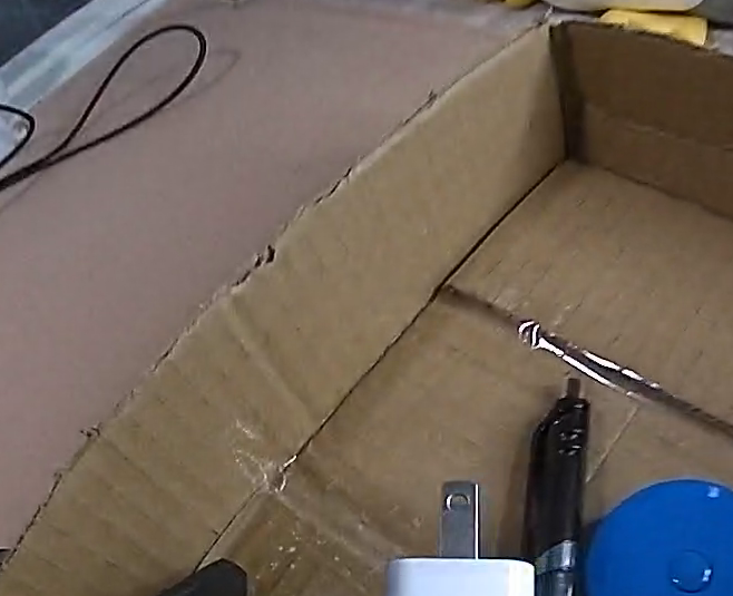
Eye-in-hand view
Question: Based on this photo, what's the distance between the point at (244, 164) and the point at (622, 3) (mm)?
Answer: 206 millimeters

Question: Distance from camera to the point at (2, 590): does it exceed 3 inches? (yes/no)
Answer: yes

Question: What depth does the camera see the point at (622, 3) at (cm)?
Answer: 32.1 centimeters

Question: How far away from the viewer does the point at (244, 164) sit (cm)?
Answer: 32.0 centimeters

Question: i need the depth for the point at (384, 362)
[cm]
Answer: 21.6 centimeters

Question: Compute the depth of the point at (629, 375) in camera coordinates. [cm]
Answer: 18.6 centimeters

